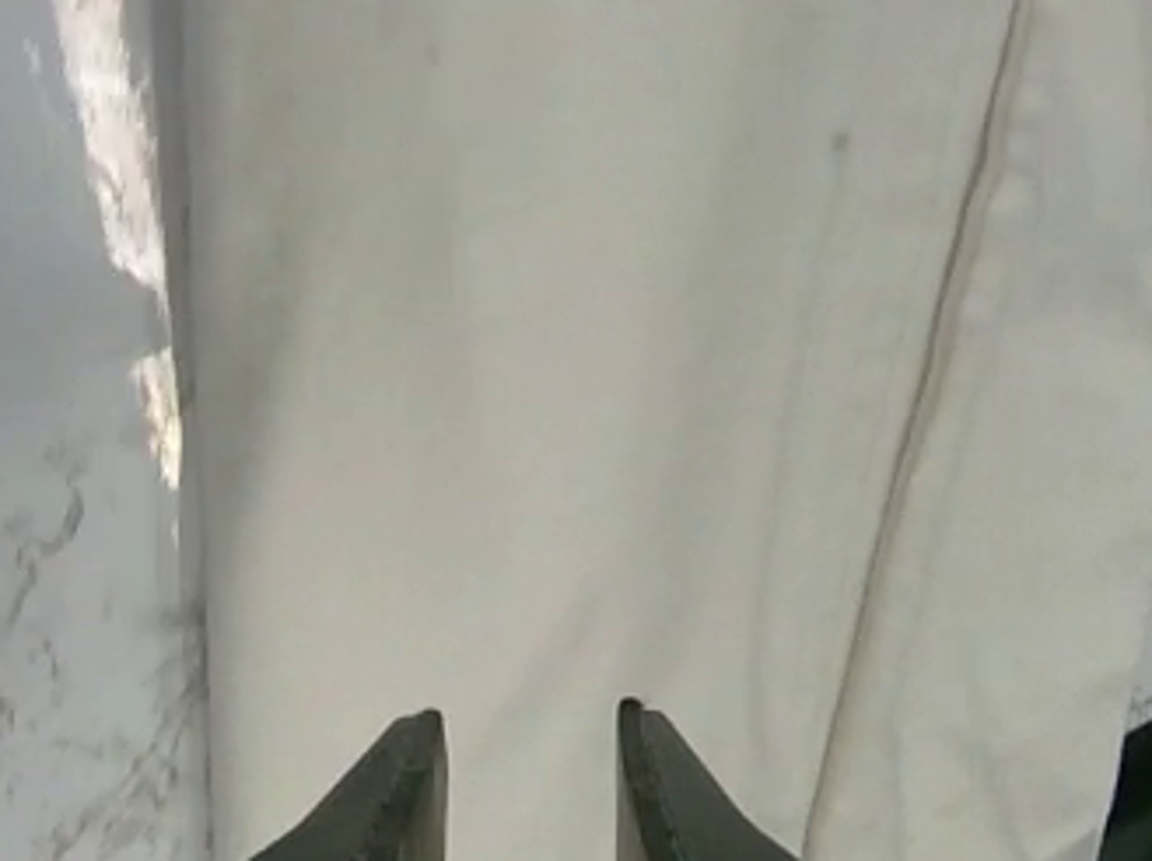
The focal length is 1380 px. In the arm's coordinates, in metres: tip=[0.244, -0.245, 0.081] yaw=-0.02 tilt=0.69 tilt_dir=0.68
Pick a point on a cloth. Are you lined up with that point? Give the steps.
Cloth: pixel (740, 148)
Where the gripper would land if lowered straight down: (263, 517)
Error right in the image: about 0.085 m
Error up in the image: about 0.047 m
Image right, in the arm's axes = (cos(yaw), sin(yaw)) = (cos(-0.02), sin(-0.02)) = (1.000, -0.020)
Image up, in the arm's axes = (-sin(yaw), cos(yaw)) = (0.020, 1.000)
Move = error right * image right + error up * image up = 0.085 * (1.000, -0.020) + 0.047 * (0.020, 1.000) = (0.086, 0.045) m
Goal = tip + move = (0.244, -0.245) + (0.086, 0.045) = (0.330, -0.200) m
Distance to move = sqrt(0.086^2 + 0.045^2) = 0.097 m
Lined up (within 0.02 m)? 0.097 >= 0.02, so no
